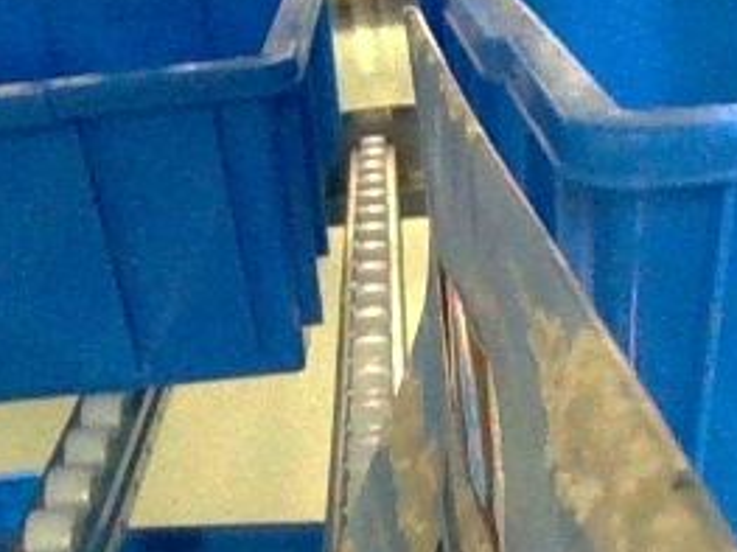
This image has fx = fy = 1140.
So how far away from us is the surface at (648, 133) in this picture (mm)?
It's 282mm away.
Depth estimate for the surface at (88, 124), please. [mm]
Depth: 543mm.
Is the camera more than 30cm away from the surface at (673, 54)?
Yes.
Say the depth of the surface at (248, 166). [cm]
Somewhere near 55.6cm.
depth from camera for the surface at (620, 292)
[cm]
Somewhere near 29.9cm.
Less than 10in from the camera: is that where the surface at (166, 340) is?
No.
